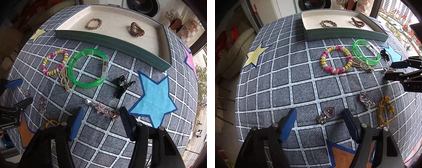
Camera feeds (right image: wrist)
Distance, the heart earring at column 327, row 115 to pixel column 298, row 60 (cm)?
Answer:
Straight line: 12.0 centimetres.
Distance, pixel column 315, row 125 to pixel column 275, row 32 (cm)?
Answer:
Straight line: 33.3 centimetres.
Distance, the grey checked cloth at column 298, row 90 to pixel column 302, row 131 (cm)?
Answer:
Straight line: 7.0 centimetres.
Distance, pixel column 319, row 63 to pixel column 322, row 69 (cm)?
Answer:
Straight line: 1.6 centimetres.
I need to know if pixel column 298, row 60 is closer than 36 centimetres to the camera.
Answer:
Yes
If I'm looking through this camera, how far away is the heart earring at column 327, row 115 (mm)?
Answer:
Depth: 118 millimetres.
